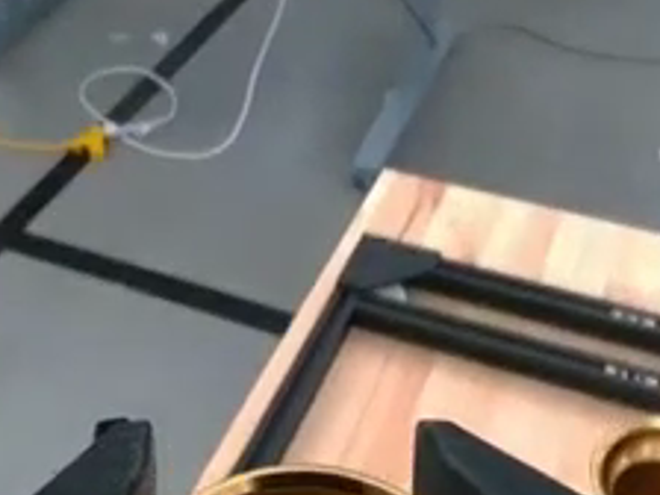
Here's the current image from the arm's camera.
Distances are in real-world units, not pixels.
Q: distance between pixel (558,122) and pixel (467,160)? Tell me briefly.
Estimated: 29 centimeters.
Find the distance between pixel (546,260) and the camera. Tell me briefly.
About 75 centimeters from the camera.
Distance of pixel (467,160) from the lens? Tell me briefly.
Pixel (467,160) sits about 234 centimeters away.
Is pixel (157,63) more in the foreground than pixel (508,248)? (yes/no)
No.
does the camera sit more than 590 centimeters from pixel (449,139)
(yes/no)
No.
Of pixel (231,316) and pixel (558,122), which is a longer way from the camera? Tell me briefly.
The farther one is pixel (558,122).
